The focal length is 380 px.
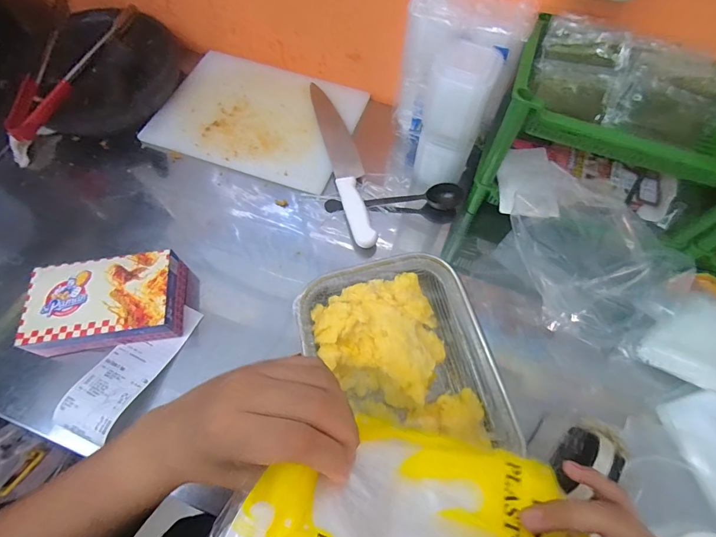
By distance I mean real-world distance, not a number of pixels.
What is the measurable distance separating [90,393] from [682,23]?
1.003m

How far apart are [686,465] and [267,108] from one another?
31.18 inches

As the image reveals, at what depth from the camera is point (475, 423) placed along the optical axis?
42.4 cm

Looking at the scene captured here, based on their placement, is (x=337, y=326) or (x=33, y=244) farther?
(x=33, y=244)

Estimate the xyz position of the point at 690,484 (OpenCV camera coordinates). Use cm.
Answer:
(38.0, 24.6, 43.0)

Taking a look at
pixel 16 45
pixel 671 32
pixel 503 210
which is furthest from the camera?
pixel 16 45

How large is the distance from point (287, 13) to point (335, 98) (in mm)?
155

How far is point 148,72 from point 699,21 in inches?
35.16

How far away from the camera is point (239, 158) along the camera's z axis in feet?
2.060

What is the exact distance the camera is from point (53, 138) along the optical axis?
2.110ft

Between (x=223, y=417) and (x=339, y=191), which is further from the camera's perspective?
(x=339, y=191)

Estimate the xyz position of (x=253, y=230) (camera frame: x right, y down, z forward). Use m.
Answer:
(-0.162, -0.059, 0.582)

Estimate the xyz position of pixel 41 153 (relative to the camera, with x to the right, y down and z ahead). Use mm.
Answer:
(-531, -193, 632)

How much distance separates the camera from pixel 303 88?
70.1 cm

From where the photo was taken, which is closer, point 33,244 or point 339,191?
point 339,191

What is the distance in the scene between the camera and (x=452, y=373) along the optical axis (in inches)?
19.33

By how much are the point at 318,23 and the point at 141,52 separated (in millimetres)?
313

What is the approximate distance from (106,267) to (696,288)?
809mm

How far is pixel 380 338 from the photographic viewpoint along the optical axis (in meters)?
0.466

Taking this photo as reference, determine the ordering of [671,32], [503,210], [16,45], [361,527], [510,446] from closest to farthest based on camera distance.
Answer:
[361,527], [510,446], [503,210], [671,32], [16,45]

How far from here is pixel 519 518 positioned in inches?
8.32

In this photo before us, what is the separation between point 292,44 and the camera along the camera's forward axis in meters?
0.694

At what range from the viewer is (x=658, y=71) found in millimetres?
458
